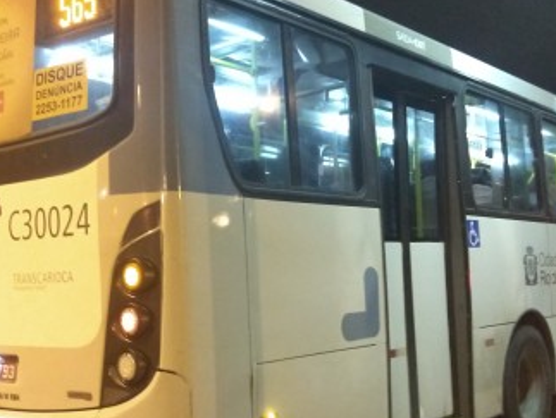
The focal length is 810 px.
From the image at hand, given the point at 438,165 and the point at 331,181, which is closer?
the point at 331,181

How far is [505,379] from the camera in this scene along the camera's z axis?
670cm

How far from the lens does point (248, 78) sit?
4361mm

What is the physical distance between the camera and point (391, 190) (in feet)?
19.0

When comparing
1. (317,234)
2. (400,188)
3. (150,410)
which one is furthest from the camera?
(400,188)

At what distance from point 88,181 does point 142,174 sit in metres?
0.36

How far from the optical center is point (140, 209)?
387cm

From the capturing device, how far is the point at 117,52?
161 inches

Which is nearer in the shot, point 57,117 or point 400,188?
point 57,117

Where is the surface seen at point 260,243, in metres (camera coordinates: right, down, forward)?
(-0.09, 0.18, 4.19)

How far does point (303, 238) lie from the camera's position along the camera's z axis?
451 centimetres

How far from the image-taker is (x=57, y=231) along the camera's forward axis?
13.7 feet

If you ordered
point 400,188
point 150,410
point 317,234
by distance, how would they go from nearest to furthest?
point 150,410 → point 317,234 → point 400,188

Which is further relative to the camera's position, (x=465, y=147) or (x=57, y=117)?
(x=465, y=147)

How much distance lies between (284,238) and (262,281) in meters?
0.31

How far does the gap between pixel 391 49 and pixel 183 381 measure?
9.75ft

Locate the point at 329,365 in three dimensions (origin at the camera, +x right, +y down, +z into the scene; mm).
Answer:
(293, 893, 4579)

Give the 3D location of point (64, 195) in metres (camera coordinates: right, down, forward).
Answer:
(-1.11, -0.07, 4.16)

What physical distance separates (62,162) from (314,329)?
5.39 ft

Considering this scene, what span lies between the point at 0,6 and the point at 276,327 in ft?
8.15

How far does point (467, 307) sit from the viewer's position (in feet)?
20.5

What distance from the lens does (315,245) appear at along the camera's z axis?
4587mm

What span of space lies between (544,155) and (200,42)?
195 inches
